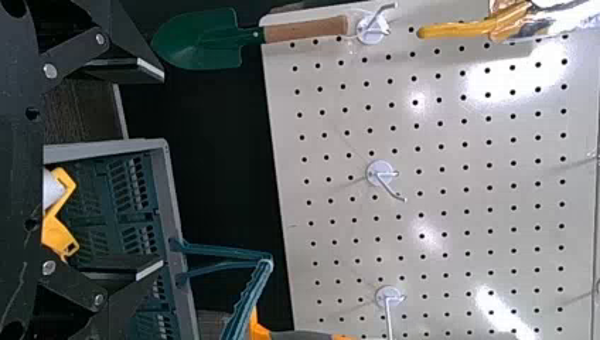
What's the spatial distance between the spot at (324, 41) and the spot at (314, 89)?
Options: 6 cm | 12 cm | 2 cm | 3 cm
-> 6 cm
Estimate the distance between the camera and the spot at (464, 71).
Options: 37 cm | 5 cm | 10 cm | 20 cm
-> 37 cm
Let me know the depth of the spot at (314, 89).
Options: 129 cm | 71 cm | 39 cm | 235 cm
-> 39 cm
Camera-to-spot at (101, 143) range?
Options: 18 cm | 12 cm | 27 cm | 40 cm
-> 27 cm
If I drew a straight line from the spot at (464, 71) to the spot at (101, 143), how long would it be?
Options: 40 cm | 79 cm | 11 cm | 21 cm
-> 40 cm
